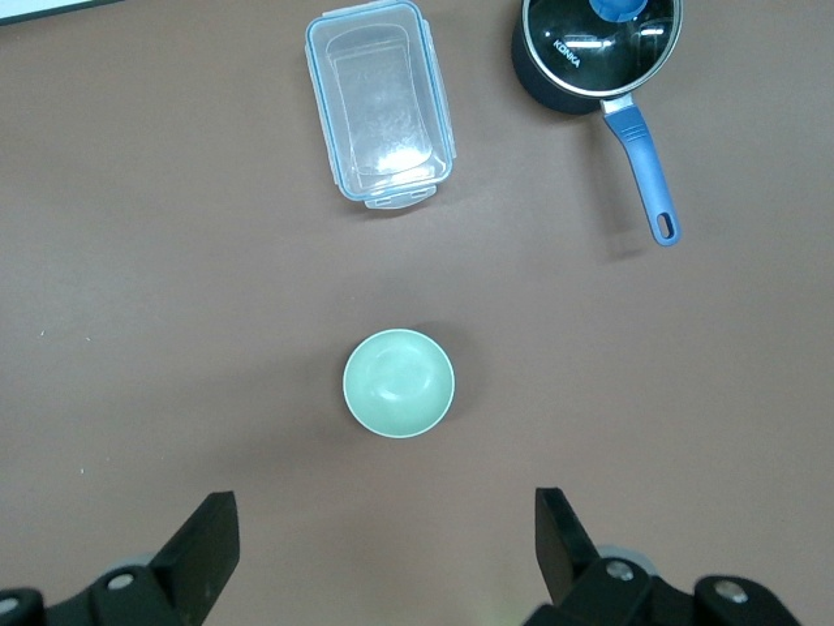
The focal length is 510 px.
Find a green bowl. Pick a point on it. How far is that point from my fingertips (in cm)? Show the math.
Where the fingertips would meet: at (386, 498), depth ≈ 16.4 cm
Green bowl: at (398, 372), depth ≈ 64.2 cm
Forward = object depth - fingertip depth = 64.2 - 16.4 = 47.8 cm
Right of the fingertips ≈ -1.7 cm
Down from the fingertips ≈ 1.3 cm
Distance = sqrt(forward^2 + right^2 + down^2) = sqrt(47.8^2 + (-1.7)^2 + 1.3^2) = 47.8 cm
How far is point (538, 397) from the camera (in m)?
0.660
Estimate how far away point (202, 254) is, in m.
0.633
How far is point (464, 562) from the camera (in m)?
0.684
